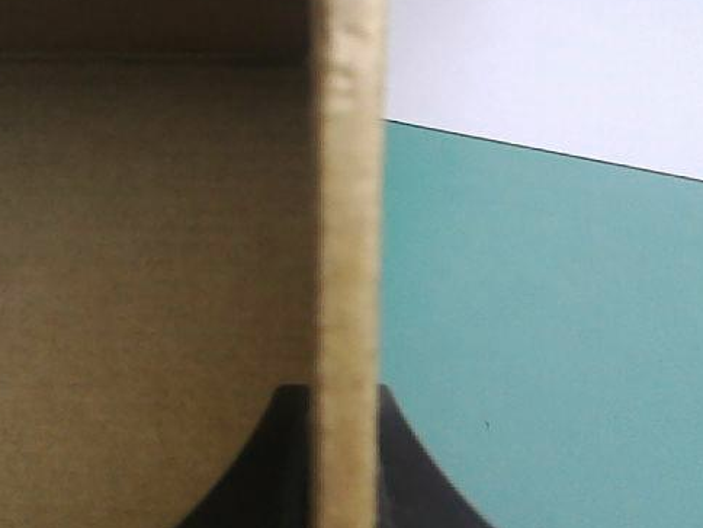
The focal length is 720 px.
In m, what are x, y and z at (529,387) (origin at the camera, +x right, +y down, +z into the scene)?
(0.112, 0.078, 0.461)

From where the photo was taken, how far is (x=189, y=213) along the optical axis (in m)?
0.16

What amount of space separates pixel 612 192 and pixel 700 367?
133 mm

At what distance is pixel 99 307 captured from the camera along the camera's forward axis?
0.532ft

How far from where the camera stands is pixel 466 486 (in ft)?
1.43

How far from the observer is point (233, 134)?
0.16 meters

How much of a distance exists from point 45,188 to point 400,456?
0.11 metres

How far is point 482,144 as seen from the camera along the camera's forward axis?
0.54 metres

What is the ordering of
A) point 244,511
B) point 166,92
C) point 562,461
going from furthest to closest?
point 562,461, point 166,92, point 244,511

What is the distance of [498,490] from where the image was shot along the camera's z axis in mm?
435

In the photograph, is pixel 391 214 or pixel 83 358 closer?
pixel 83 358

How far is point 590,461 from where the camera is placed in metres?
0.44

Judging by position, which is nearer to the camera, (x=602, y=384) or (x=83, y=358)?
(x=83, y=358)

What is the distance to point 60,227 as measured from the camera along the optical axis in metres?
0.16

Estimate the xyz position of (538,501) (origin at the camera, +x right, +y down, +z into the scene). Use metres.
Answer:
(0.109, 0.138, 0.431)

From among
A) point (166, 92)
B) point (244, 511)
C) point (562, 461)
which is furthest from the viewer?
point (562, 461)

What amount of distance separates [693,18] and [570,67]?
10.4 cm

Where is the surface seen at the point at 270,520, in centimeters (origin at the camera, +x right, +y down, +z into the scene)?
(-0.9, 2.8, 7.9)

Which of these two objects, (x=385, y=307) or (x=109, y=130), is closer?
(x=109, y=130)

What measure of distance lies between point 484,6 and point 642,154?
17.4 cm

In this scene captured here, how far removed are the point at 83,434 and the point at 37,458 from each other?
0.01 meters

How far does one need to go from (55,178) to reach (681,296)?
0.43m

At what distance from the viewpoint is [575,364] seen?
46.7cm
